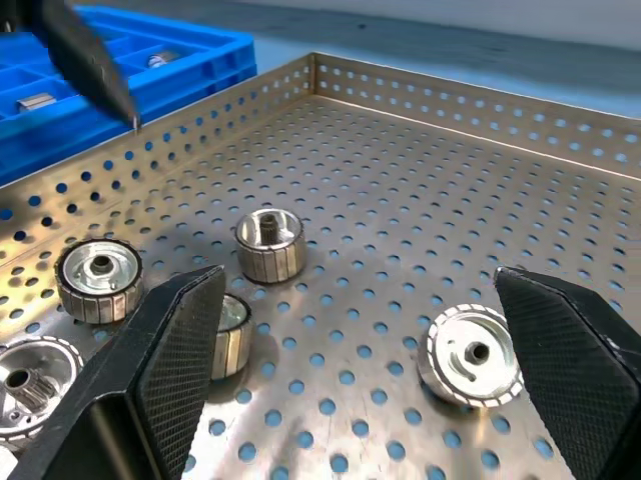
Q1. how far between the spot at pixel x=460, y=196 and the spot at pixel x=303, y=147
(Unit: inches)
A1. about 4.9 inches

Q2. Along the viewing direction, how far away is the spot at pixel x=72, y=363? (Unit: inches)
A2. about 5.9 inches

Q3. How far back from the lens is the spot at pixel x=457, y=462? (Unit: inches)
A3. about 5.6 inches

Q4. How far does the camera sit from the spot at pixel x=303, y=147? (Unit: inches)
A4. about 12.3 inches

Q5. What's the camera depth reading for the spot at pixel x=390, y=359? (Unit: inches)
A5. about 6.9 inches

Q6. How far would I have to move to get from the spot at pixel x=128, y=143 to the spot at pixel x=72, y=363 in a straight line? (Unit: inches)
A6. about 6.0 inches

